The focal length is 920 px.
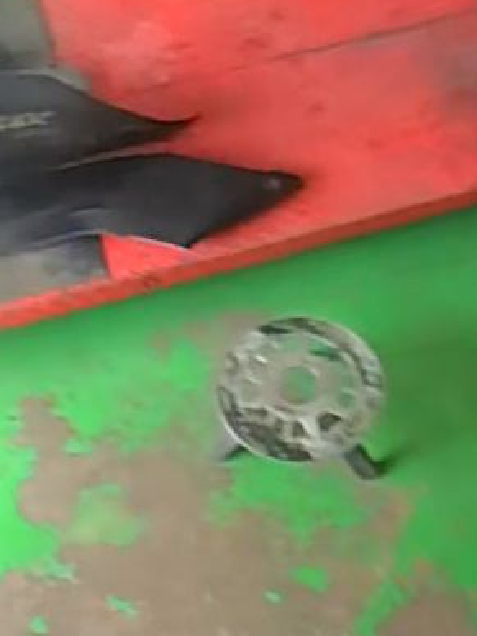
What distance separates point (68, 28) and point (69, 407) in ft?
2.475

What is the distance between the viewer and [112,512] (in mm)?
1258

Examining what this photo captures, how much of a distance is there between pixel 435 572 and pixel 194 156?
684 mm

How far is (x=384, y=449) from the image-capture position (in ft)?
4.189

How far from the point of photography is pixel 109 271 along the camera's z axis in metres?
1.299

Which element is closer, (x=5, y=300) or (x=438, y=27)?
(x=5, y=300)

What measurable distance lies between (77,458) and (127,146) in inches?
18.15

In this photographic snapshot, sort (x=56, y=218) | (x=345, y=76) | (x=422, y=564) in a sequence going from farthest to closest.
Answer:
(x=345, y=76) → (x=56, y=218) → (x=422, y=564)

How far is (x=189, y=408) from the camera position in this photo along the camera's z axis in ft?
4.465

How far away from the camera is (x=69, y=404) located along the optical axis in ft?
4.462

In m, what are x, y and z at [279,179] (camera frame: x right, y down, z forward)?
(0.060, -0.204, 1.357)

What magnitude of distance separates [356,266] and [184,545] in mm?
519

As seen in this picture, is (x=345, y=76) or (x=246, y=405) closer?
(x=246, y=405)

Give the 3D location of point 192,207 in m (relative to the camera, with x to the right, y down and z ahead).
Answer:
(-0.067, -0.160, 1.329)

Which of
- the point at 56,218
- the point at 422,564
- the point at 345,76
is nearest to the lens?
the point at 422,564

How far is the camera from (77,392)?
137.5cm

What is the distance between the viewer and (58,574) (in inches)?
47.82

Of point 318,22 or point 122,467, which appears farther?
point 318,22

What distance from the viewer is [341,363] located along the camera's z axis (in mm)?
1224

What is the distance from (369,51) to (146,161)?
17.30 inches

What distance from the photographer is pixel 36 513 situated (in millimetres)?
1262

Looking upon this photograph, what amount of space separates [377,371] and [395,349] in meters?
0.177

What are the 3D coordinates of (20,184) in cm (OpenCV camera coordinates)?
(-32.8, -20.1, 137.3)
